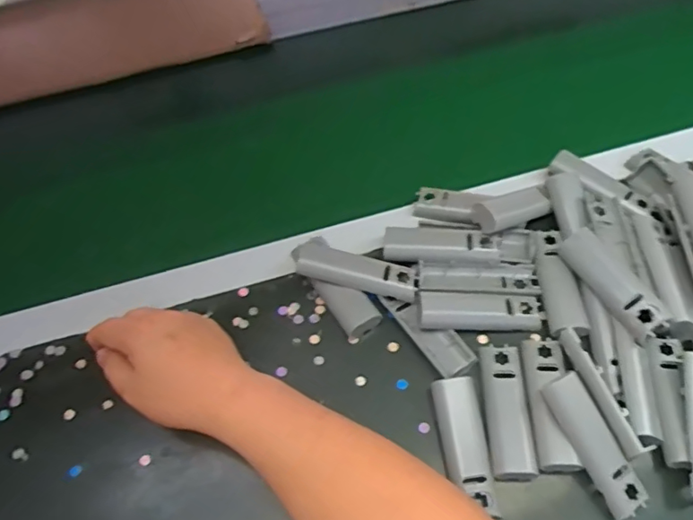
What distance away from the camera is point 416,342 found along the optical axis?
457 millimetres

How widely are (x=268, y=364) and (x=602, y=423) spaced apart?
264 mm

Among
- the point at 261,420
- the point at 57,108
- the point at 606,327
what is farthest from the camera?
the point at 57,108

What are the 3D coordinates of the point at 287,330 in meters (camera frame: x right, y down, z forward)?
(-0.051, 0.061, 0.471)

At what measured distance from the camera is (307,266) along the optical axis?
1.544 feet

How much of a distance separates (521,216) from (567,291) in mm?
79

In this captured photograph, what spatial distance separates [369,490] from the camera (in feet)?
1.09

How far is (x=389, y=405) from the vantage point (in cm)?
43.6

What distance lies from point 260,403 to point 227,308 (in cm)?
12.8

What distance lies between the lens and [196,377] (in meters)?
0.39

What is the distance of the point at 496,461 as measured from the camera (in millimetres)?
392

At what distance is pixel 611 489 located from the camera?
0.38 meters

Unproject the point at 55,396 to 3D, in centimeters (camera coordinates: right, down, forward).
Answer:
(-23.5, 11.1, 44.8)

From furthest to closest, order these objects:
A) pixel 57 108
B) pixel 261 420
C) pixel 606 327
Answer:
pixel 57 108 → pixel 606 327 → pixel 261 420

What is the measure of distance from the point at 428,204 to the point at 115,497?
36.0 cm

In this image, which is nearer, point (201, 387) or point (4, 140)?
point (201, 387)

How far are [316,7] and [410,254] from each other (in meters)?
0.42

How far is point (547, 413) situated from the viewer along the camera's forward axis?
0.41 m

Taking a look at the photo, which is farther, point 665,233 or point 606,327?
point 665,233

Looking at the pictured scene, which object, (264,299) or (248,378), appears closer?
(248,378)

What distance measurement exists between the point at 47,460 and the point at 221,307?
17.5 cm

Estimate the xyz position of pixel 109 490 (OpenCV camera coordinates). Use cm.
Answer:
(-17.7, 17.3, 41.1)

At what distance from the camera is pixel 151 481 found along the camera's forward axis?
1.359 feet
